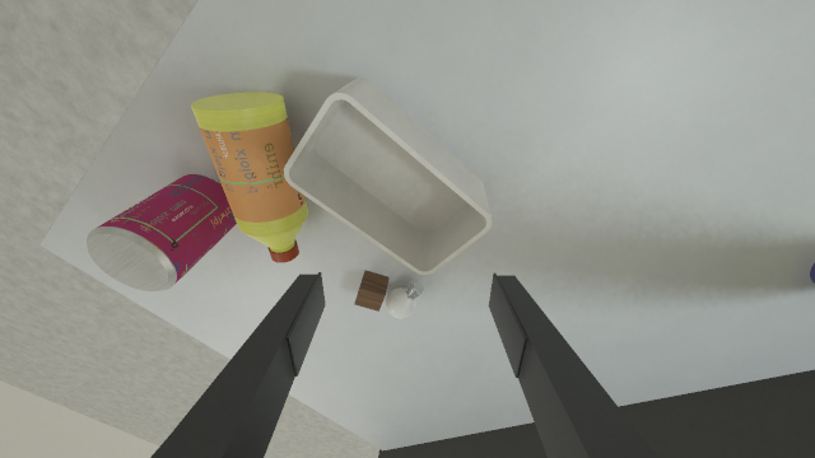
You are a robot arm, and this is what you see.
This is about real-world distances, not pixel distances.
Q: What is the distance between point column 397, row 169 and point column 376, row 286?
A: 15.2 cm.
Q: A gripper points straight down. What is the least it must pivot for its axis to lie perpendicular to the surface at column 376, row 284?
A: 90°.
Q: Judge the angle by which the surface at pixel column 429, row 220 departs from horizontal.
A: 0°.
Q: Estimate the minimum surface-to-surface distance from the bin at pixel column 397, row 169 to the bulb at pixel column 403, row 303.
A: 6.2 cm.
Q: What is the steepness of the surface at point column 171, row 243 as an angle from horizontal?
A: 90°.
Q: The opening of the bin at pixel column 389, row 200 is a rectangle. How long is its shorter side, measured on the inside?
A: 8.3 cm.
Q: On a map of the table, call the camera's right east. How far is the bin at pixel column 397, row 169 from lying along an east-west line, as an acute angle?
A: 40°.
